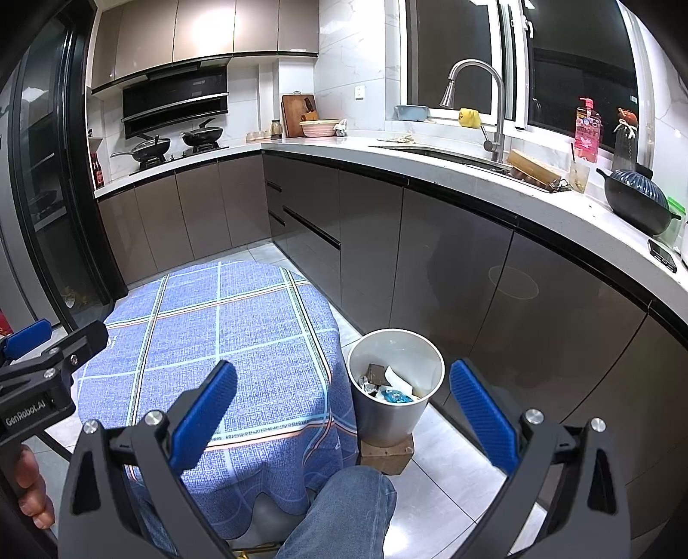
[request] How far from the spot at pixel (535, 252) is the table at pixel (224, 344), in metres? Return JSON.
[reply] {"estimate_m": 0.583}
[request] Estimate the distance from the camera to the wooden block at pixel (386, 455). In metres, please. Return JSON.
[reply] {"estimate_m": 0.531}
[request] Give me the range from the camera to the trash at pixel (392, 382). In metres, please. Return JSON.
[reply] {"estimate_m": 0.579}
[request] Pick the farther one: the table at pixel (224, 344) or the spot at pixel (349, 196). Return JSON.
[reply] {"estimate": "spot at pixel (349, 196)"}
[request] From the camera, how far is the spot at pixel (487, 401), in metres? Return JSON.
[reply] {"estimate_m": 0.076}
